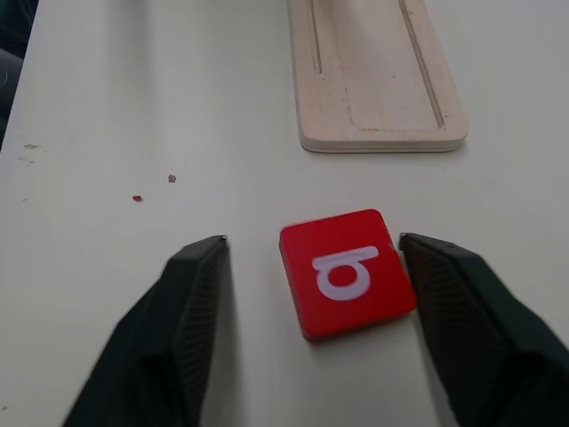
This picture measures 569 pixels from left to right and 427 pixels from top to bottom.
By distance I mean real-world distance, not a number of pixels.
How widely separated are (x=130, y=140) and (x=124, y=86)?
0.095 ft

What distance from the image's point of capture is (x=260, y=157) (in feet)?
0.43

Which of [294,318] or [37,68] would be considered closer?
[294,318]

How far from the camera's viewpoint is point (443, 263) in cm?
7.9

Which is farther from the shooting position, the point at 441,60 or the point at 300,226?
the point at 441,60

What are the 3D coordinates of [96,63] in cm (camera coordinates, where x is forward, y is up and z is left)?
(15.1, 6.5, 8.0)

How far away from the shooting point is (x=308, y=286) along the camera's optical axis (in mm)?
96

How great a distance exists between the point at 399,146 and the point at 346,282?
62 mm

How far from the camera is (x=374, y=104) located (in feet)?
0.47

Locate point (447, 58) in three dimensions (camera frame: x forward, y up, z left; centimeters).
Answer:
(15.7, 7.0, -7.6)

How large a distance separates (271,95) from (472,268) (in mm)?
103

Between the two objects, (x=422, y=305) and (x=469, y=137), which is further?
(x=469, y=137)

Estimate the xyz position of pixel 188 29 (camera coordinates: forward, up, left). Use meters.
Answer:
(0.162, 0.085, 0.042)

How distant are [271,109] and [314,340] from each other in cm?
9.0

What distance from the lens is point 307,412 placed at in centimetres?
9.1

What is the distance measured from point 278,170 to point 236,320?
0.184ft

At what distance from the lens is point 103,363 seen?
6.1 centimetres

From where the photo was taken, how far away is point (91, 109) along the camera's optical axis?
0.458ft

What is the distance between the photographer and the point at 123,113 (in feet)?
0.46

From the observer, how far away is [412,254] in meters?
0.10

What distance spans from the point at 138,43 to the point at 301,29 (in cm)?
7.4
